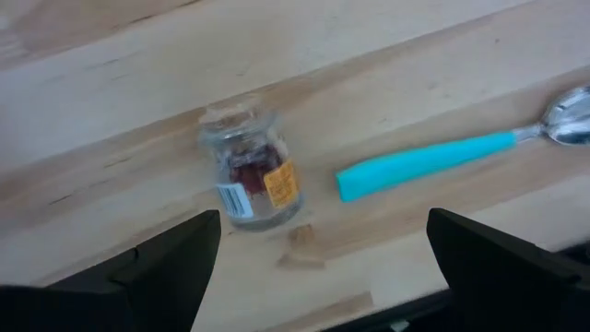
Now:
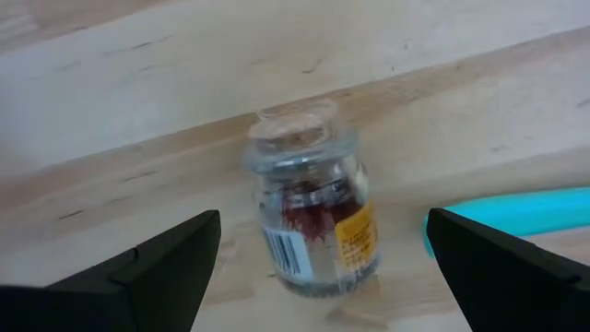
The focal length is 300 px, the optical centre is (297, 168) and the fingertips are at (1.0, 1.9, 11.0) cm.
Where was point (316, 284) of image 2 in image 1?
[256, 221]
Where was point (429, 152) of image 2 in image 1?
[334, 126]
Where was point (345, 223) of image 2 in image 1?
[270, 174]
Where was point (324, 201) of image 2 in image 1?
[255, 160]
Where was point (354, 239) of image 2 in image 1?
[279, 186]
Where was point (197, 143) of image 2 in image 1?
[161, 133]
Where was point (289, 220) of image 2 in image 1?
[232, 177]
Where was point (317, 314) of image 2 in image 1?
[270, 262]
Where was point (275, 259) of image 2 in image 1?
[226, 207]
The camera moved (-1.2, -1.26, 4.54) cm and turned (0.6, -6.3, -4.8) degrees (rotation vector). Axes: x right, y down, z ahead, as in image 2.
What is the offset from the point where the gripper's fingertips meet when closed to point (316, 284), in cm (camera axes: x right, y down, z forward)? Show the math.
In image 1: (256, 221)
Lens distortion: small
With the camera's turn undone = (256, 221) rotated by (-0.6, 6.3, 4.8) degrees = (285, 221)
Parallax in y = 221 - 284 = -63 px
Pixels from centre = 221 - 168 = 53 px
Depth = (focal length * move down - pixels from centre * move ahead) / parallax = (300 * (-1.26) - 53 * 4.54) / (-63) = (-378 - 240.62) / (-63) = -618.62 / (-63) = 9.8 cm
Right of the camera = (x - centre x) * depth / focal length = (316 - 297) * 9.8 / 300 = 0.6 cm
Down from the camera = (y - centre y) * depth / focal length = (284 - 168) * 9.8 / 300 = 3.8 cm
Offset = (right, down, depth) - fingertips = (0.6, 3.8, 9.8) - (1.0, 1.9, 11.0) = (-0.4, 1.9, -1.2) cm
Is that point where the fingertips would close? maybe
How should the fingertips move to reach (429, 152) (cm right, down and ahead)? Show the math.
In image 1: (334, 126)
Lens distortion: small
With the camera's turn undone = (334, 126) rotated by (-0.6, 6.3, 4.8) degrees = (371, 133)
Parallax in x = 371 - 429 = -58 px
Pixels from centre = 371 - 297 = 74 px
Depth = (focal length * move right - pixels from centre * move ahead) / parallax = (300 * (-1.2) - 74 * 4.54) / (-58) = (-360 - 335.96) / (-58) = -695.96 / (-58) = 12.0 cm
Right of the camera = (x - centre x) * depth / focal length = (429 - 297) * 12.0 / 300 = 5.3 cm
Down from the camera = (y - centre y) * depth / focal length = (152 - 168) * 12.0 / 300 = -0.6 cm
Offset = (right, down, depth) - fingertips = (5.3, -0.6, 12.0) - (1.0, 1.9, 11.0) = (4.3, -2.5, 1.0) cm
Is that point where the fingertips would close? no
